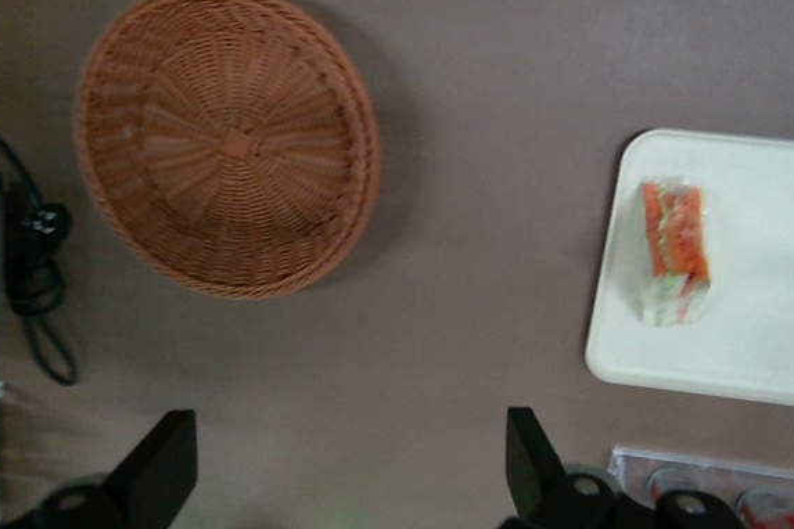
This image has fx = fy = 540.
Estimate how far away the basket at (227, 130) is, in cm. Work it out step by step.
True span ≈ 28.6 cm
Edges: (76, 140), (377, 140)
Span in pixels = 377 - 76 = 301 px
Depth = focal length × true span / span in pixels = 540 × 28.6 / 301 = 51.3 cm
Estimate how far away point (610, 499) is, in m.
0.101
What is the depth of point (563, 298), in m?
0.549
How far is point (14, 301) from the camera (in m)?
0.604
